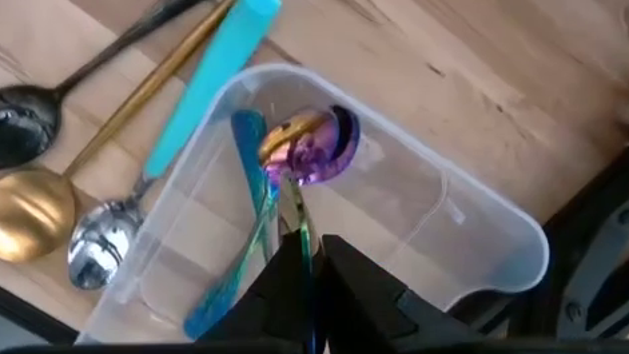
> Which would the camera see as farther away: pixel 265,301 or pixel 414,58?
Pixel 414,58.
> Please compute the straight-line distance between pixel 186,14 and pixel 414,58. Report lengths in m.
0.114 meters.
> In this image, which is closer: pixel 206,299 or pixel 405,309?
Pixel 405,309.
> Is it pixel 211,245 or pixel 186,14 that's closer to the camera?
Pixel 186,14.
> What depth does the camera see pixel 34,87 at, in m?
0.216 meters.
